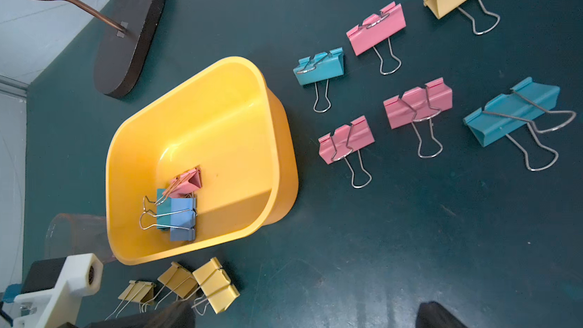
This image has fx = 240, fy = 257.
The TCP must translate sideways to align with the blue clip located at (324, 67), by 1.0 in to the right.
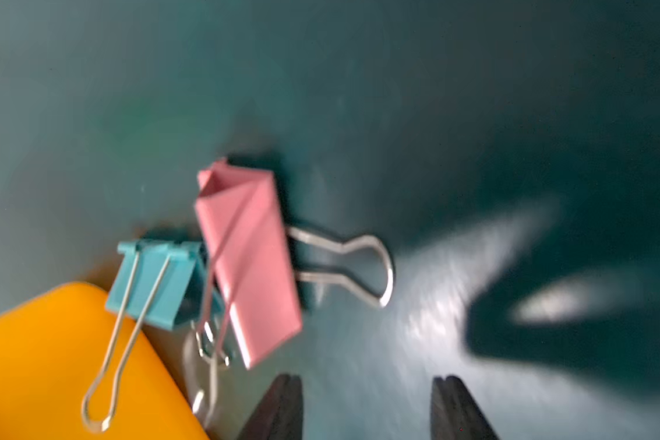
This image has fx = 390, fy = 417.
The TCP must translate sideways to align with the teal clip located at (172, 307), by 2.6 in to the left.
